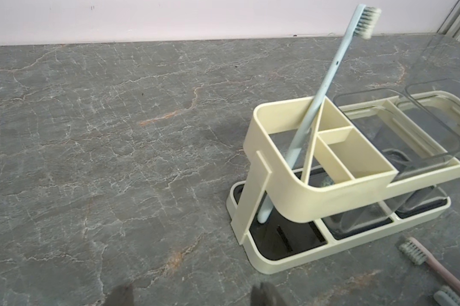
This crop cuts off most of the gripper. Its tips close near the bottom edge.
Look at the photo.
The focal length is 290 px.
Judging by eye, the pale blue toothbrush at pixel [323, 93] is 22.9 centimetres from the camera.
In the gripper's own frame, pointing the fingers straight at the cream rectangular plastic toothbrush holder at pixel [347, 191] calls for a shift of 10.0 centimetres to the right and 2.3 centimetres down.
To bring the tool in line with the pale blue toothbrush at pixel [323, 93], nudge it right.
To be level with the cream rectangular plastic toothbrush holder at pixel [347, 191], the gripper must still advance 8.6 centimetres.
